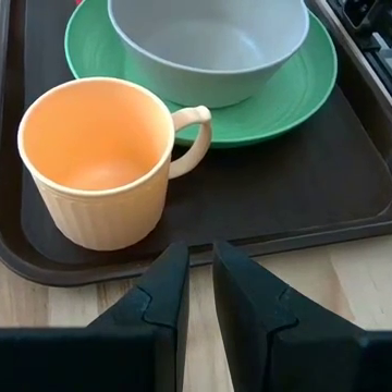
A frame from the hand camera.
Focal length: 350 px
How far forward, along the gripper's axis, is the orange mug @ 98,163 from the tips of the jaws?
Answer: About 6.1 inches.
In which direction and by how much should the end effector translate sideways to align with the orange mug @ 98,163?
Answer: 2.6 inches to the left.
